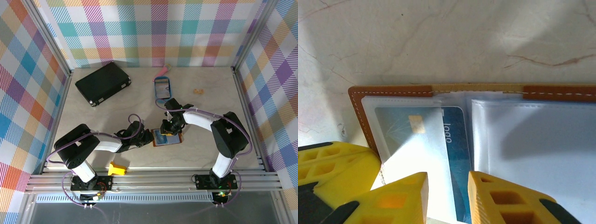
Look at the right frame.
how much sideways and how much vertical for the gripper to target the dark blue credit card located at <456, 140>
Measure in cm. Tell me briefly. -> Jog 0.5 cm right and 1.8 cm up.
